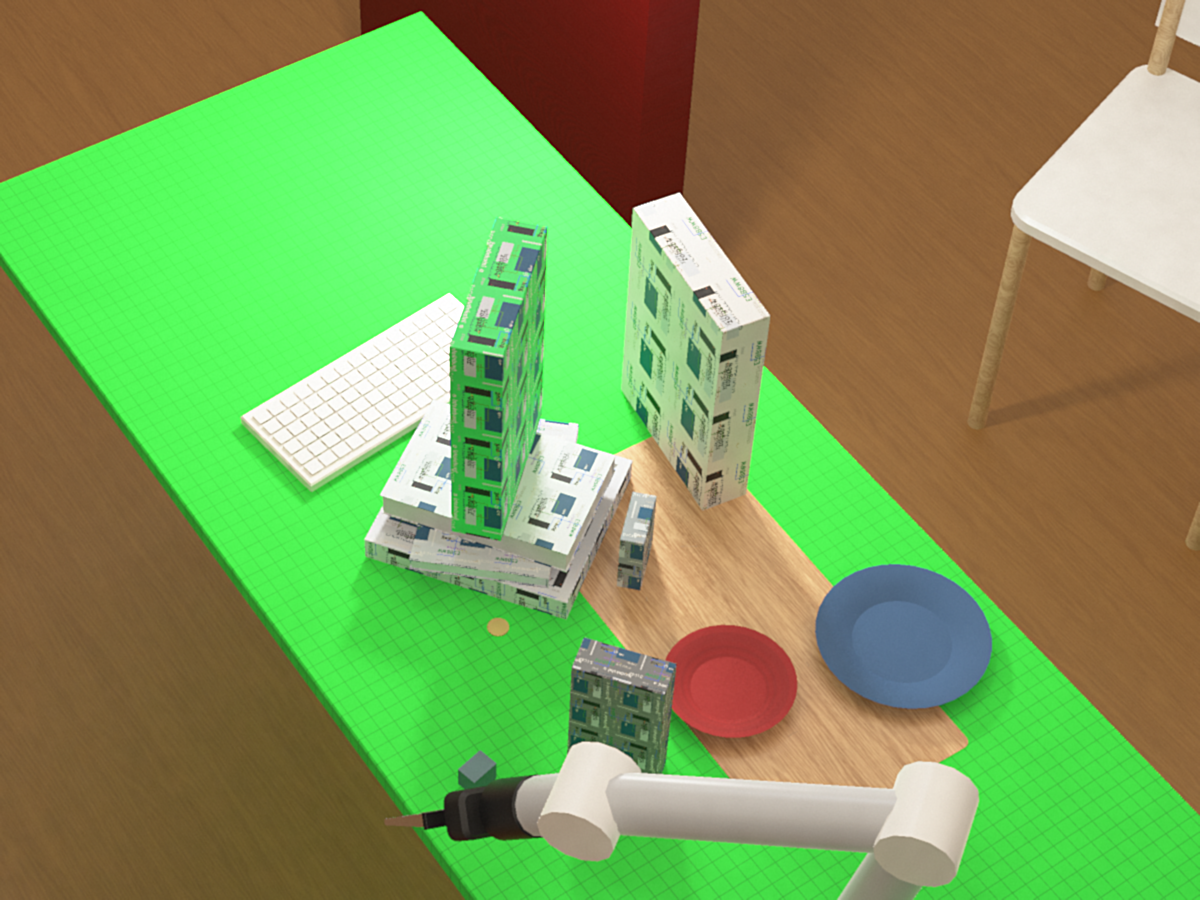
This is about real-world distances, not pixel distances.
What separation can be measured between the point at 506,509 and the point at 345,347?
386 mm

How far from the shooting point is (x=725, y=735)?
95.99 inches

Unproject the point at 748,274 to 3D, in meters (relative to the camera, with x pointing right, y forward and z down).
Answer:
(0.242, 3.916, -0.286)

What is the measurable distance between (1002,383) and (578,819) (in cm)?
193.7

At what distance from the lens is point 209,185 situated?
116.03 inches

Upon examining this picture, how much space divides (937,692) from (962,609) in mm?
113

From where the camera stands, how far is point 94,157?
9.747 feet

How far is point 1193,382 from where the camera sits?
12.469 feet

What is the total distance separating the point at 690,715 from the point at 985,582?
117.5 centimetres

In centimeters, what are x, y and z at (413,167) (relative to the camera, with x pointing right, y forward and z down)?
(-23.1, 298.1, -35.0)

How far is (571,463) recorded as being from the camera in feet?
8.476

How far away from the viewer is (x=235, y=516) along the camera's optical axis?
261.9cm

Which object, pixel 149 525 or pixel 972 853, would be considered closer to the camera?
pixel 972 853

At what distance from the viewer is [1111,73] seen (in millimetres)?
4270

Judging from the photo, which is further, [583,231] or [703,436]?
[583,231]

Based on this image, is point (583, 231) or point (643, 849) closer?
point (643, 849)

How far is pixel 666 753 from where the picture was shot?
2420 mm
